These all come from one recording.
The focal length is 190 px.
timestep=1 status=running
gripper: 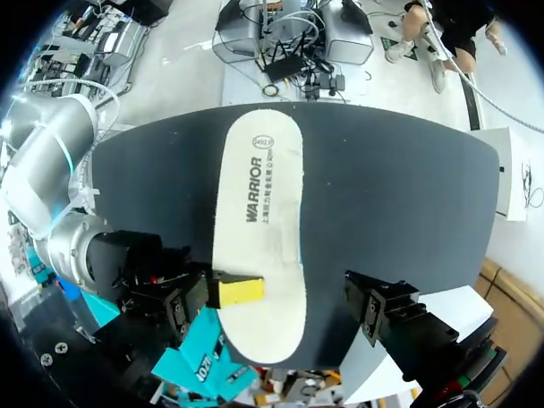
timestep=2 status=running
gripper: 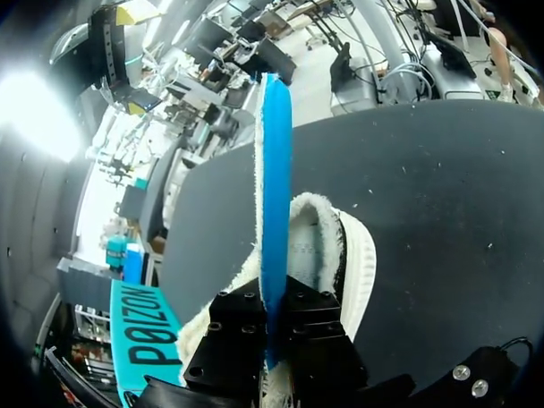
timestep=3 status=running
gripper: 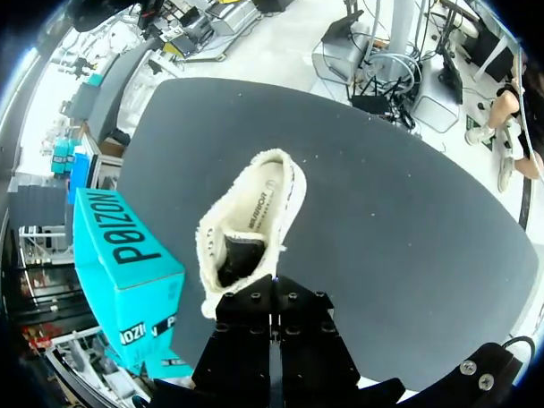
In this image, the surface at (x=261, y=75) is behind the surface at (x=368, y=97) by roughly 14.5 inches.
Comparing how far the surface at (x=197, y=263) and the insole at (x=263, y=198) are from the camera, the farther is the surface at (x=197, y=263).
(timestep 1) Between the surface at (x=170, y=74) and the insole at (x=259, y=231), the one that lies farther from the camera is the surface at (x=170, y=74).
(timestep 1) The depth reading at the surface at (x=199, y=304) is 3.9 inches.
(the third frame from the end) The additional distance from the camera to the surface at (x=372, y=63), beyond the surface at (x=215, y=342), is 18.0 inches.
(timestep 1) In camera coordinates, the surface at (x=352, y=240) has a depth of 12.2 inches.
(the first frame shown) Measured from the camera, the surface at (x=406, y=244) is 11.7 inches away.
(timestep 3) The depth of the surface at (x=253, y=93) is 11.7 inches.
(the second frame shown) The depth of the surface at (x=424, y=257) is 3.7 inches.
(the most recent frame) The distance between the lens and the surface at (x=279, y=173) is 9.4 inches.
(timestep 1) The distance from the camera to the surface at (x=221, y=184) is 5.8 inches.
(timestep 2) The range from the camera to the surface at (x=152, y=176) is 67.3 inches.
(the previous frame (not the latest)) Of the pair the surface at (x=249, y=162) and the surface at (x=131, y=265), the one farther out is the surface at (x=131, y=265).
